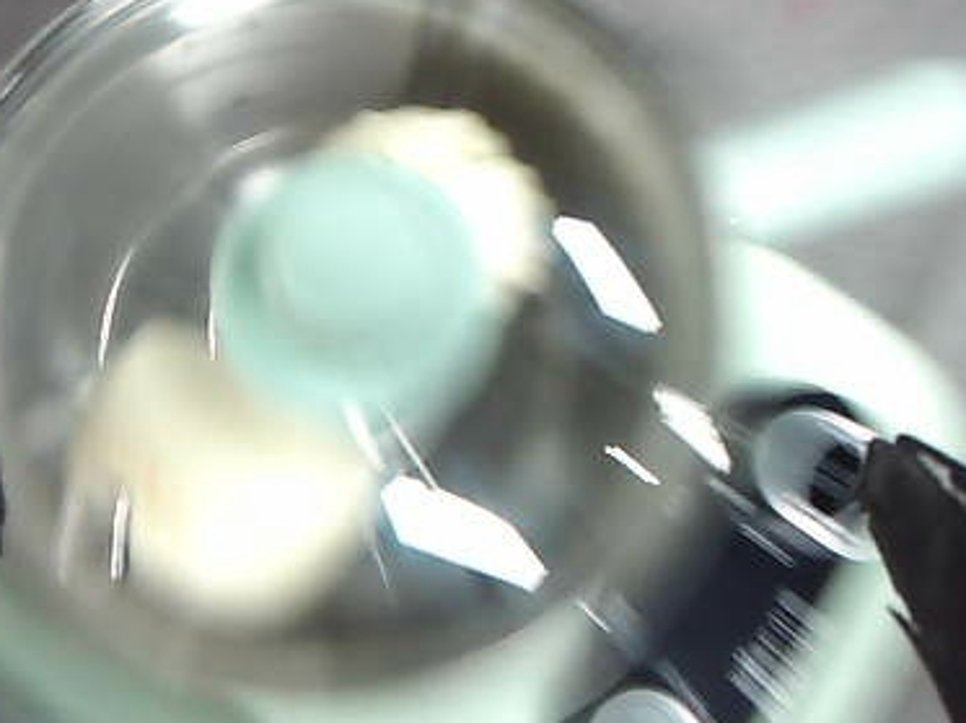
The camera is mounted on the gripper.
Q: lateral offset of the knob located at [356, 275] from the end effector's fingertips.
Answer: The side offset from the fingertips to the knob located at [356, 275] works out to 0.6 inches to the left.
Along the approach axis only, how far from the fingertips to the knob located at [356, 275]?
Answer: The gripper's remaining advance to be level with the knob located at [356, 275] is 2.5 inches.
